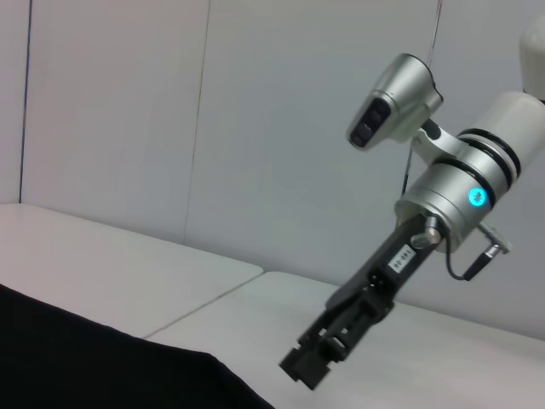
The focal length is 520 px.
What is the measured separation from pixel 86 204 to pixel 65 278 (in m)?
0.356

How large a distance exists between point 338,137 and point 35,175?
2.118 ft

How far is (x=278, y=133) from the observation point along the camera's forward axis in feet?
2.910

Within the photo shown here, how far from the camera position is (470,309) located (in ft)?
2.631

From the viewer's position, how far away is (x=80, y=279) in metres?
0.726

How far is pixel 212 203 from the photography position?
37.37 inches

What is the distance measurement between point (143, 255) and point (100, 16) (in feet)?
1.531

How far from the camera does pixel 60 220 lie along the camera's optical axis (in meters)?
1.012

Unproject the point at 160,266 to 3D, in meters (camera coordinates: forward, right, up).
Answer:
(0.832, -0.170, -0.093)

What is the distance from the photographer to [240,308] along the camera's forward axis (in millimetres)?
708

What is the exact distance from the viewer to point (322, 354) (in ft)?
1.354

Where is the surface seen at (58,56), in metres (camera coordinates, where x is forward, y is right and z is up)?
(1.032, -0.411, 0.298)

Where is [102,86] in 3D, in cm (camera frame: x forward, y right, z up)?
(100.4, -31.5, 23.4)

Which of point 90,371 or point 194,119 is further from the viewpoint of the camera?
point 194,119

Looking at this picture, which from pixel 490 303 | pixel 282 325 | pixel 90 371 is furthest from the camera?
pixel 490 303

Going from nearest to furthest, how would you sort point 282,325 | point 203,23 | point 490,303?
1. point 282,325
2. point 490,303
3. point 203,23

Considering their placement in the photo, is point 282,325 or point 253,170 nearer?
point 282,325

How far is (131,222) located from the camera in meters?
1.018

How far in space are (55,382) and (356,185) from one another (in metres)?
0.543

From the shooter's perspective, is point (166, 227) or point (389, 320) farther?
point (166, 227)

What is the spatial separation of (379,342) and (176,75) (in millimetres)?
585

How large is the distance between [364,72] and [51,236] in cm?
59.3

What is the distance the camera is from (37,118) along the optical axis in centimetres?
106.8
